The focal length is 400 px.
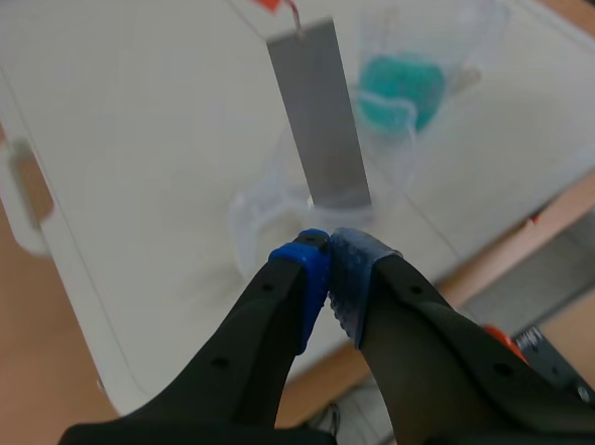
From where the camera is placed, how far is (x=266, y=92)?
397 millimetres

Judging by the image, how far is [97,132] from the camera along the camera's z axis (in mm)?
379

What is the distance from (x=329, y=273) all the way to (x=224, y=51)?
0.367m

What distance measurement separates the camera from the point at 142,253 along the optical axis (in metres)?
0.320

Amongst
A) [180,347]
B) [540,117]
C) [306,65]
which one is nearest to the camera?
[306,65]

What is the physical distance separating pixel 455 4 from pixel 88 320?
0.489 m

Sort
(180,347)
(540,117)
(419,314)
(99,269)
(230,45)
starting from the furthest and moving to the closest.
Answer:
(230,45) → (540,117) → (99,269) → (180,347) → (419,314)

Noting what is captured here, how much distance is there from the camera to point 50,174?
35.7 cm

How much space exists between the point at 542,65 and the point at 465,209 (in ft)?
0.642

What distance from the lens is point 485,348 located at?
2.75 inches

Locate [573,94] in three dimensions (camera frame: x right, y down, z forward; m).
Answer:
(0.265, -0.124, 0.383)

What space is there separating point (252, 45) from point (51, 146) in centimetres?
22.5

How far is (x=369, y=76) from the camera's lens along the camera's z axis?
13.51 inches

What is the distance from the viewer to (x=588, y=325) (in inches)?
15.44

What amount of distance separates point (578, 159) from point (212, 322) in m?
0.341

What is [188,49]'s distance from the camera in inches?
16.86

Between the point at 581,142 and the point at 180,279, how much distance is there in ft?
1.212

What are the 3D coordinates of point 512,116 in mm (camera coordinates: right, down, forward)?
(202, -100, 374)

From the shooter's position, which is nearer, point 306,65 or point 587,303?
point 306,65

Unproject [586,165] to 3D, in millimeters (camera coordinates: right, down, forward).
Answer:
(252, -50, 346)

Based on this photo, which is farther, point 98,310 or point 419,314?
point 98,310

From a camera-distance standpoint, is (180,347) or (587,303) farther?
(587,303)

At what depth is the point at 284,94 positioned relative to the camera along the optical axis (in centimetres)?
26.3
